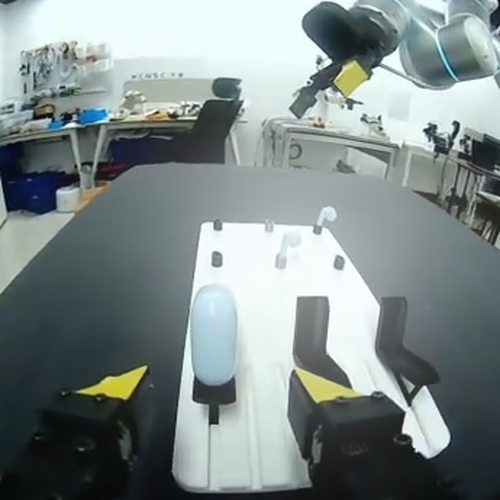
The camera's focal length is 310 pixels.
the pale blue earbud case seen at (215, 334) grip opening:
2 cm
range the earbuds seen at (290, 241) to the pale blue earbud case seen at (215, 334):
16 cm
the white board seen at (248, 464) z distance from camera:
12 cm
